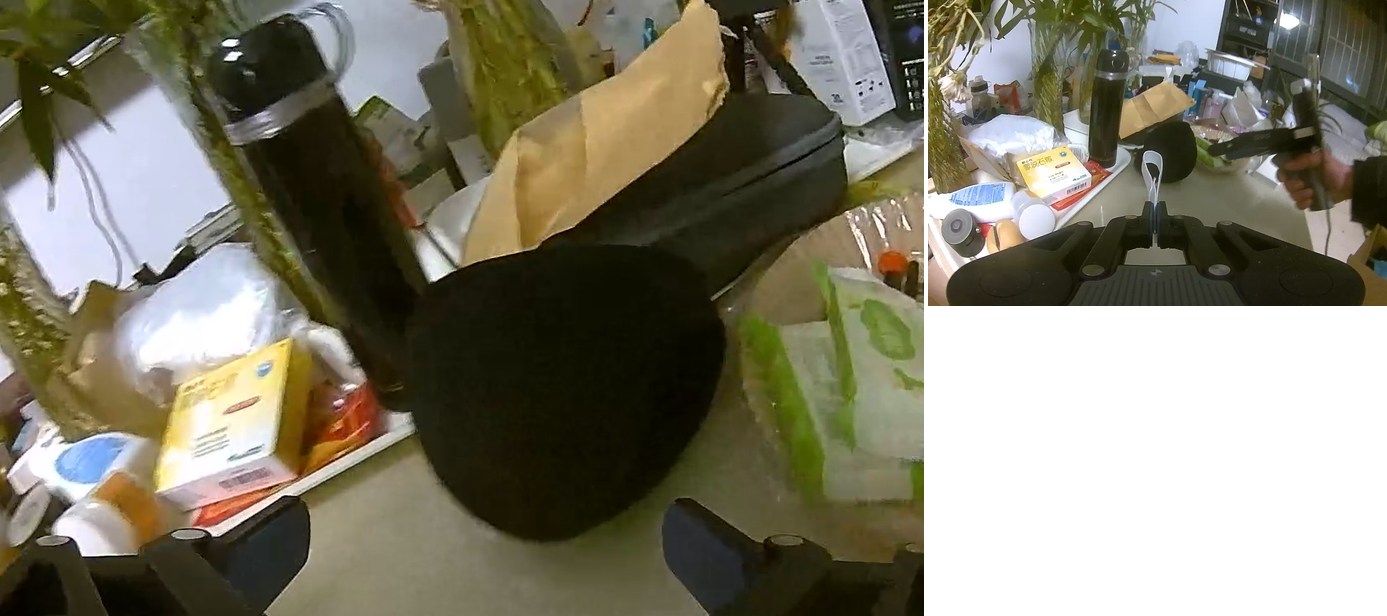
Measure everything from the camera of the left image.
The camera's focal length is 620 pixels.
Width across the black soft cap @ [563, 386], please. Answer in inches.
5.3 inches
What's the camera depth reading for the black soft cap @ [563, 386], in inches?
9.1 inches
